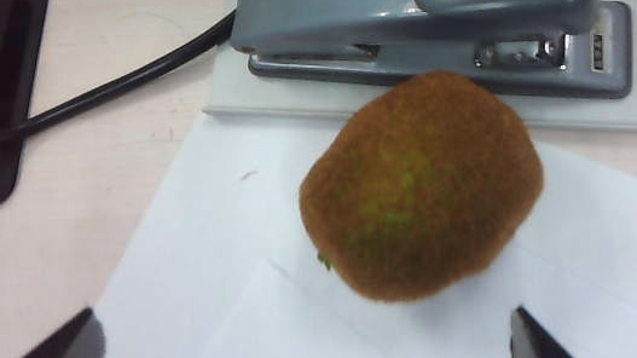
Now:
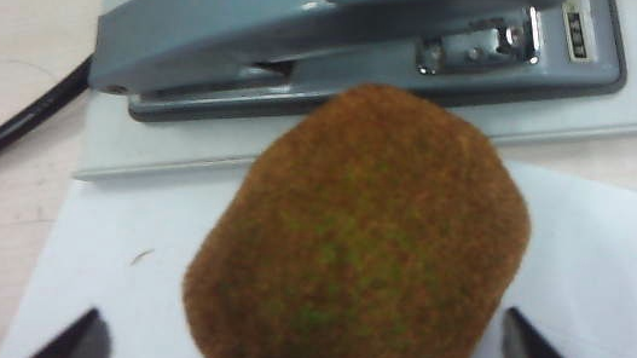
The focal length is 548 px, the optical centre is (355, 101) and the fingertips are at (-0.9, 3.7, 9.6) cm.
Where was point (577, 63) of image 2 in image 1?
[595, 73]
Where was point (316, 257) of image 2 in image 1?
[400, 180]
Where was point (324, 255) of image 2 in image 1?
[406, 179]
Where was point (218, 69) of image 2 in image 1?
[327, 45]
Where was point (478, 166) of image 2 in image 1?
[513, 137]
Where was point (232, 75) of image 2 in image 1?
[334, 50]
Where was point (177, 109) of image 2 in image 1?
[288, 70]
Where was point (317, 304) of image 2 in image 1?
[398, 209]
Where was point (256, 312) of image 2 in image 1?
[358, 210]
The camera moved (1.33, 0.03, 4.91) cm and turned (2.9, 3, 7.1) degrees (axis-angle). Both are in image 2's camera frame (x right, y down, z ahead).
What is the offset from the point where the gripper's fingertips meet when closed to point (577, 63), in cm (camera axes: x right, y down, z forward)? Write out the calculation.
Match in image 1: (595, 73)
Lens distortion: small
Without the rotation = (595, 73) rotated by (-2.9, -3, -7.1) degrees = (558, 74)
Parallax in x = 558 − 577 = -19 px
Pixels from centre = 558 − 355 = 203 px
Depth = (focal length × move right − pixels from centre × move ahead) ÷ parallax = (548 × 1.33 − 203 × 4.91) ÷ (-19) = (728.84 − 996.73) ÷ (-19) = -267.89 ÷ (-19) = 14.1 cm
Right of the camera = (x − centre x) × depth ÷ focal length = (577 − 355) × 14.1 ÷ 548 = 5.7 cm
Down from the camera = (y − centre y) × depth ÷ focal length = (63 − 101) × 14.1 ÷ 548 = -1.0 cm
Offset = (right, down, depth) − fingertips = (5.7, -1.0, 14.1) − (-0.9, 3.7, 9.6) = (6.6, -4.7, 4.5) cm
Would closing now pinch that exact spot? no
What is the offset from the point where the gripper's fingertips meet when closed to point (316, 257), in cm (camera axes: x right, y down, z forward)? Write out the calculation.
Match in image 1: (400, 180)
Lens distortion: small
Without the rotation = (400, 180) rotated by (-2.9, -3, -7.1) degrees = (383, 204)
Parallax in x = 383 − 316 = 67 px
Pixels from centre = 383 − 355 = 28 px
Depth = (focal length × move right − pixels from centre × move ahead) ÷ parallax = (548 × 1.33 − 28 × 4.91) ÷ 67 = (728.84 − 137.48) ÷ 67 = 591.36 ÷ 67 = 8.8 cm
Right of the camera = (x − centre x) × depth ÷ focal length = (316 − 355) × 8.8 ÷ 548 = -0.6 cm
Down from the camera = (y − centre y) × depth ÷ focal length = (257 − 101) × 8.8 ÷ 548 = 2.5 cm
Offset = (right, down, depth) − fingertips = (-0.6, 2.5, 8.8) − (-0.9, 3.7, 9.6) = (0.3, -1.2, -0.8) cm
Would closing now pinch that exact spot? maybe
